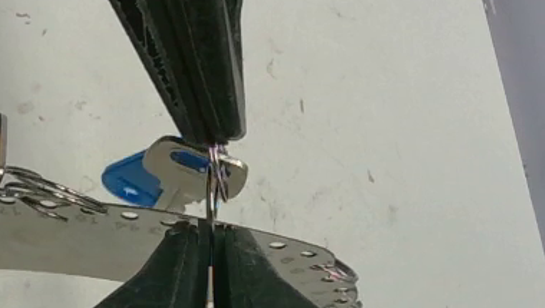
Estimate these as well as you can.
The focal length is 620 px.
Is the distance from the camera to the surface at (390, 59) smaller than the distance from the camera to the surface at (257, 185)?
No
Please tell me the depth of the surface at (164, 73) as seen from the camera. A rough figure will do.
12 centimeters
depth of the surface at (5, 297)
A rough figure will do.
32 centimeters
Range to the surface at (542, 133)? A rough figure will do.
79 centimeters
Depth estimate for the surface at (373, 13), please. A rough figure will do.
64 centimeters
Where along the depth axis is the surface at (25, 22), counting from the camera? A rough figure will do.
38 centimeters
